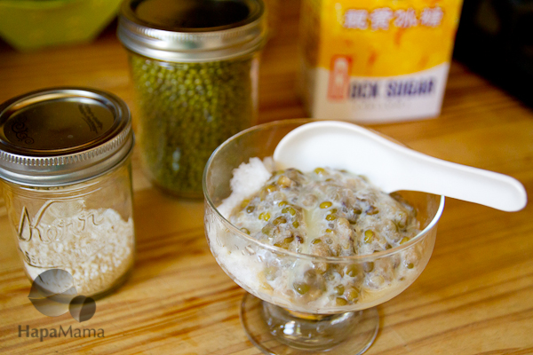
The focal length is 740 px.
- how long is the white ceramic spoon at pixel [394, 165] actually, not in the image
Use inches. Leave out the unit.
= 5
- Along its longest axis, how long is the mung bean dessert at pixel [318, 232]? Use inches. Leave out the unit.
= 4
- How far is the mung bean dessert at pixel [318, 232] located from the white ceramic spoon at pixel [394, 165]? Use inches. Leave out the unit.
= 3
